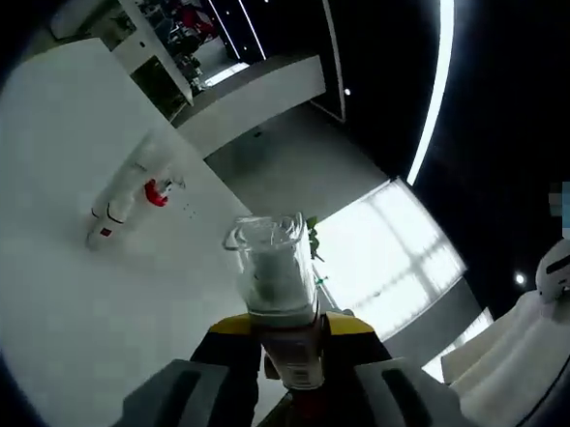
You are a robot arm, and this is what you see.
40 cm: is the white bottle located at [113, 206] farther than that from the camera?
no
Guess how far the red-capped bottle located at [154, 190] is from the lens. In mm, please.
241 mm
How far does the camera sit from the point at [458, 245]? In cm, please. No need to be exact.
202 cm
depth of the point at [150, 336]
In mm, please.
213 mm
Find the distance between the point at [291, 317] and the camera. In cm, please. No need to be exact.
8 cm
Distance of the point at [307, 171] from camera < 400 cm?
yes
